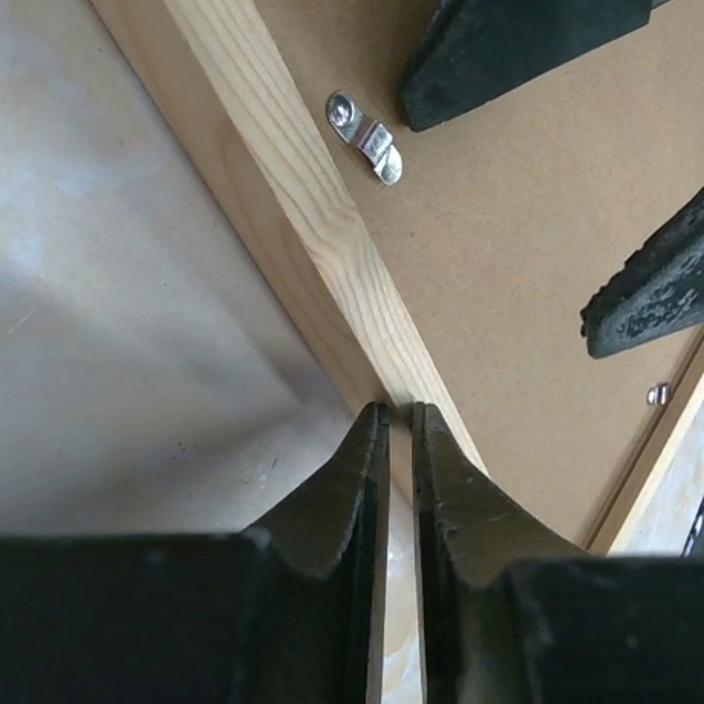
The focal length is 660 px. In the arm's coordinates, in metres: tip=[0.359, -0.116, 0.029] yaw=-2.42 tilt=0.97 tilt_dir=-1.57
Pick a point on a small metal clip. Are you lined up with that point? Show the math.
Small metal clip: at (360, 130)
Spot straight below the gripper: (401, 422)
Error right in the picture: about -0.003 m
Error up in the picture: about 0.064 m
Picture right, in the arm's axes = (cos(yaw), sin(yaw)) = (cos(-2.42), sin(-2.42)) = (-0.751, -0.661)
Picture up, in the arm's axes = (-sin(yaw), cos(yaw)) = (0.661, -0.751)
Move = error right * picture right + error up * picture up = -0.003 * (-0.751, -0.661) + 0.064 * (0.661, -0.751) = (0.045, -0.046) m
New position = tip + move = (0.359, -0.116) + (0.045, -0.046) = (0.404, -0.162) m
Length of the move = sqrt(0.045^2 + (-0.046)^2) = 0.064 m
Lined up (within 0.02 m)? 0.064 >= 0.02, so no
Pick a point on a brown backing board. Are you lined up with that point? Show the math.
Brown backing board: at (545, 182)
Spot straight below the gripper: (401, 422)
Error right in the picture: about 0.072 m
Error up in the picture: about 0.055 m
Picture right, in the arm's axes = (cos(yaw), sin(yaw)) = (cos(-2.42), sin(-2.42)) = (-0.751, -0.661)
Picture up, in the arm's axes = (-sin(yaw), cos(yaw)) = (0.661, -0.751)
Move = error right * picture right + error up * picture up = 0.072 * (-0.751, -0.661) + 0.055 * (0.661, -0.751) = (-0.018, -0.089) m
New position = tip + move = (0.359, -0.116) + (-0.018, -0.089) = (0.341, -0.205) m
Length of the move = sqrt((-0.018)^2 + (-0.089)^2) = 0.091 m
Lined up (within 0.02 m)? 0.091 >= 0.02, so no
